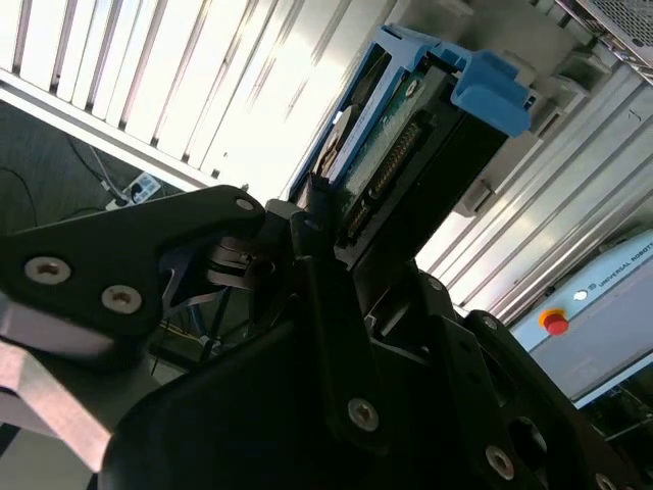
Which lies at the greater depth: the point at <71, 67> or the point at <20, 415>?
=> the point at <71, 67>
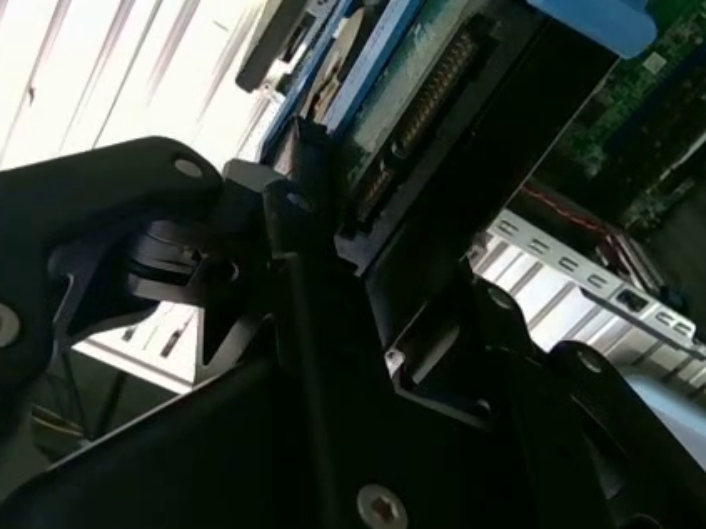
Which lies at the greater depth: the point at <117, 261> or the point at <294, 367>?
=> the point at <117, 261>
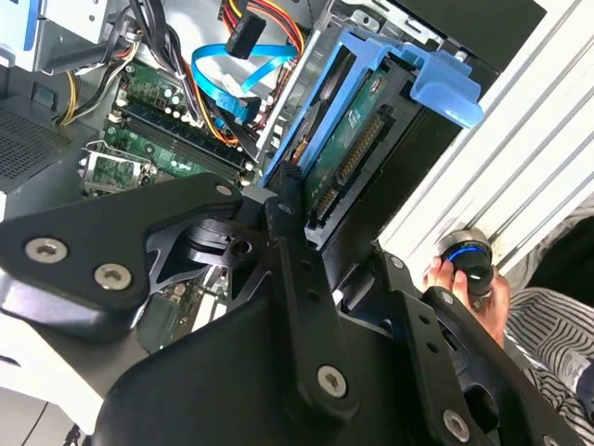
Which lies at the greater depth: the point at <13, 330> or the point at <504, 240>?
=> the point at <504, 240>
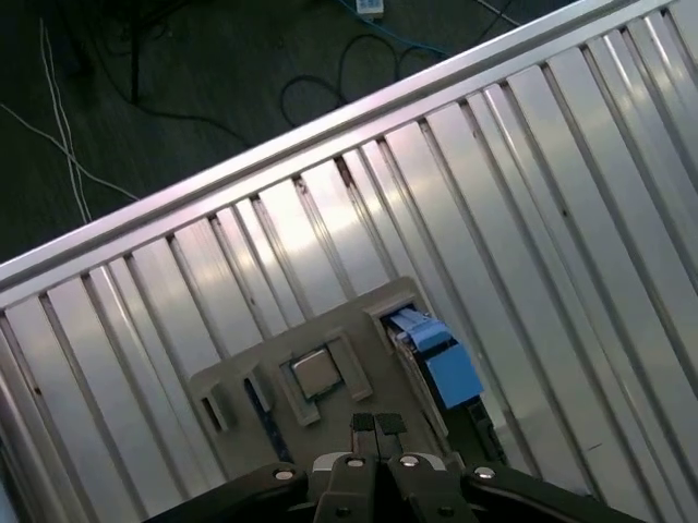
Which lies at the greater depth: the point at <345, 495> or the point at <651, 133>?
=> the point at <651, 133>
